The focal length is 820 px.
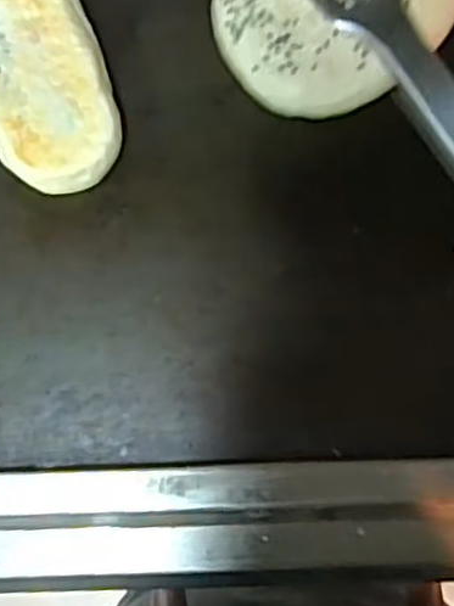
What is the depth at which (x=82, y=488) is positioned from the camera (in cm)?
42.4

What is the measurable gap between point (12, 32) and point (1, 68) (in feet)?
0.068

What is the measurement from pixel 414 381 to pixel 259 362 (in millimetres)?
79

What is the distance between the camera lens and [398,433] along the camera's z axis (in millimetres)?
441

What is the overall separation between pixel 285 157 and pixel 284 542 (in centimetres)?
20.3

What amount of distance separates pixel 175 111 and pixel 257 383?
0.503 ft

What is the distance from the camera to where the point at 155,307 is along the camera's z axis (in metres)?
0.437

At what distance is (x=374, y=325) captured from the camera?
44.4 cm

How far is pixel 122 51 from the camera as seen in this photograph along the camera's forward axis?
1.459 ft

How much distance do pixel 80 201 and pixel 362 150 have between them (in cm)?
15.0

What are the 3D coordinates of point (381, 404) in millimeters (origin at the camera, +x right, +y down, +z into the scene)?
(79, 53, 443)

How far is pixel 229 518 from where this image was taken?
42.8cm

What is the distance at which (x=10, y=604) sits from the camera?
1.381 metres

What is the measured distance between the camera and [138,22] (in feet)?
1.465

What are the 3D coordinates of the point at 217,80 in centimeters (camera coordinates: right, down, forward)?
(-0.6, -12.0, 44.3)

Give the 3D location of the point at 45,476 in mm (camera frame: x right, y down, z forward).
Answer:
(-96, 92, 425)

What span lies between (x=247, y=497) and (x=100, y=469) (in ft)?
0.256

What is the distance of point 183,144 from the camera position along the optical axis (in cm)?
44.2
